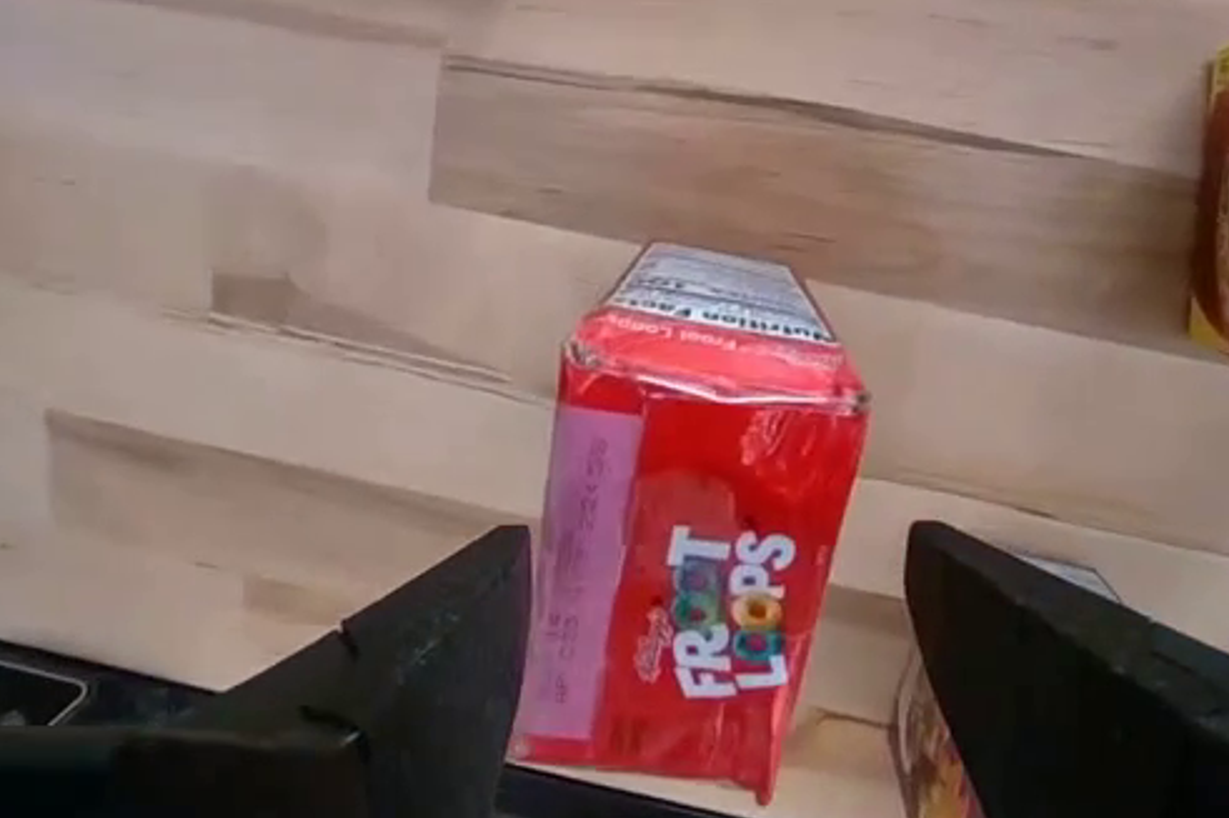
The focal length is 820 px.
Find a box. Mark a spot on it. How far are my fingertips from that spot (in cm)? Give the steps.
Where the fingertips would meet: at (725, 555), depth ≈ 10.9 cm
Box: at (712, 424), depth ≈ 10.5 cm
Forward = object depth - fingertip depth = 10.5 - 10.9 = -0.4 cm
Right of the fingertips ≈ -0.2 cm
Down from the fingertips ≈ -1.8 cm
Total distance = √(forward² + right² + down²) = √((-0.4)² + (-0.2)² + (-1.8)²) = 1.9 cm
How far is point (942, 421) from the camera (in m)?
0.228
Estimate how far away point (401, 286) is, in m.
0.234
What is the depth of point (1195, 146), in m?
0.200
